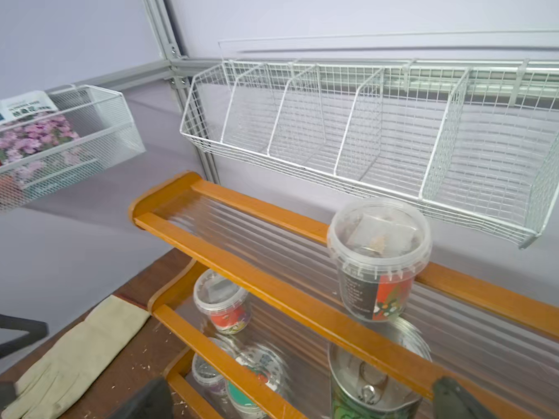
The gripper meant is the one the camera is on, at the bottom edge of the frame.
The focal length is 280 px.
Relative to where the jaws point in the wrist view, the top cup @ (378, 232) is 0.004 m up.
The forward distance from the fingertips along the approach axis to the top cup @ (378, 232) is 0.113 m.
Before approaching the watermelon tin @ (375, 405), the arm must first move 0.050 m right and 0.088 m down.
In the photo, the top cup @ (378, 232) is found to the right of the gripper.
